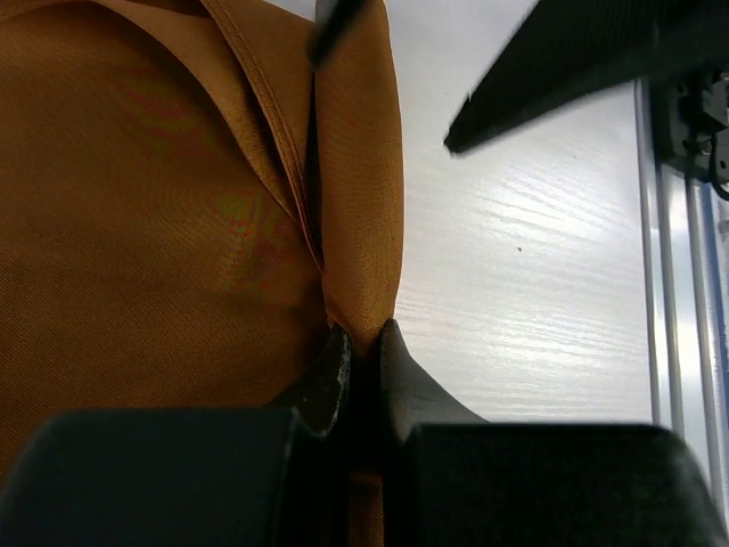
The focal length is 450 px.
In this image, the depth of the point at (411, 182) is roughly 185 millimetres.
The napkin at (171, 228) lies at roughly 135 millimetres from the camera.
In this image, the depth of the point at (407, 206) is roughly 182 millimetres.
The distance from the camera to the point at (508, 25) is 232 millimetres.
In camera coordinates, the point at (617, 188) has a depth of 249 millimetres.
The real-world distance between the napkin at (171, 228) and the point at (617, 188) is approximately 233 millimetres.
